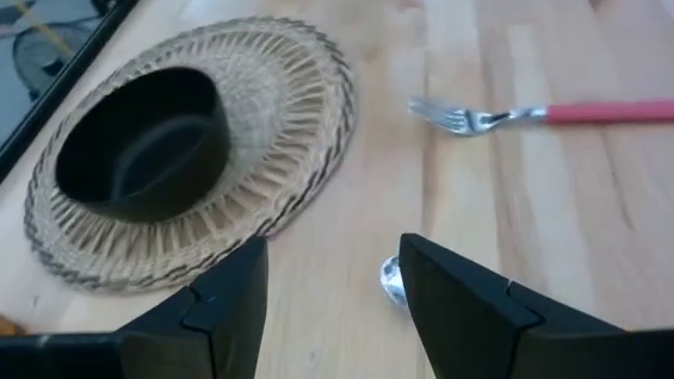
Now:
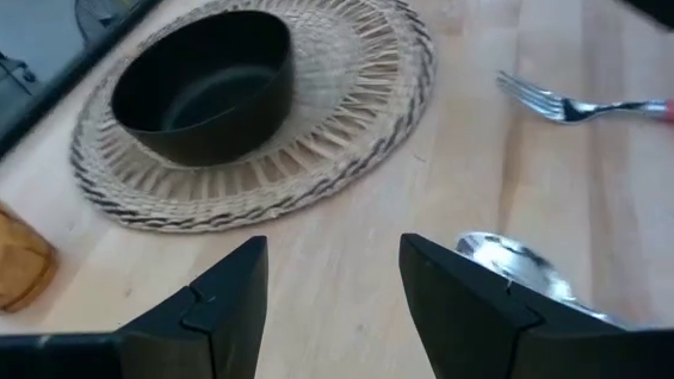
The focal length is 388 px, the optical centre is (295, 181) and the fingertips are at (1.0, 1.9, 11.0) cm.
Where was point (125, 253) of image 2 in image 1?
[91, 321]
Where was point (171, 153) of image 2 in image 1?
[123, 213]
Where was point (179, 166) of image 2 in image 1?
[133, 224]
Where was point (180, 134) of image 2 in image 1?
[130, 198]
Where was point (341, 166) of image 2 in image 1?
[281, 203]
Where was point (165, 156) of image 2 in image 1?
[118, 216]
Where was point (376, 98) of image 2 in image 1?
[306, 132]
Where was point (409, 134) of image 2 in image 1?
[338, 163]
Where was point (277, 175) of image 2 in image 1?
[224, 221]
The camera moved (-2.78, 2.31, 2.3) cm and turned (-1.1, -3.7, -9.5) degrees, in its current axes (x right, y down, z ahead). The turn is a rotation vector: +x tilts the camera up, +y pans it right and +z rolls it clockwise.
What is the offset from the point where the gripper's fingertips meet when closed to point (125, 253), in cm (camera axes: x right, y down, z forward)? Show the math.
Match in image 1: (91, 321)
Lens distortion: small
Without the rotation = (91, 321) rotated by (1.1, 3.7, 9.5) degrees = (104, 276)
Shift in y = 276 - 253 = 23 px
Pixels from centre = 276 - 181 = 95 px
Depth = (focal length × move down - pixels from centre × move ahead) / shift = (388 × 2.31 - 95 × 2.3) / 23 = (896.28 - 218.5) / 23 = 677.78 / 23 = 29.5 cm
Right of the camera = (x - centre x) × depth / focal length = (125 - 295) × 29.5 / 388 = -12.9 cm
Down from the camera = (y - centre y) × depth / focal length = (253 - 181) × 29.5 / 388 = 5.5 cm
From the fingertips = (right, down, depth) - fingertips = (-12.9, 5.5, 29.5) - (1.0, 1.9, 11.0) = (-13.9, 3.6, 18.5) cm
Is that point where the fingertips would close? no
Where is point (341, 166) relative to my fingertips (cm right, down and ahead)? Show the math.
Match in image 1: (281, 203)
Lens distortion: small
Without the rotation = (281, 203) rotated by (1.1, 3.7, 9.5) degrees = (303, 195)
Shift in x = 303 - 341 = -38 px
Pixels from centre = 303 - 295 = 8 px
Depth = (focal length × move right - pixels from centre × move ahead) / shift = (388 × (-2.78) - 8 × 2.3) / (-38) = (-1078.64 - 18.4) / (-38) = -1097.04 / (-38) = 28.9 cm
Right of the camera = (x - centre x) × depth / focal length = (341 - 295) × 28.9 / 388 = 3.4 cm
Down from the camera = (y - centre y) × depth / focal length = (166 - 181) × 28.9 / 388 = -1.1 cm
From the fingertips = (right, down, depth) - fingertips = (3.4, -1.1, 28.9) - (1.0, 1.9, 11.0) = (2.4, -3.0, 17.9) cm
Is that point where the fingertips would close? no
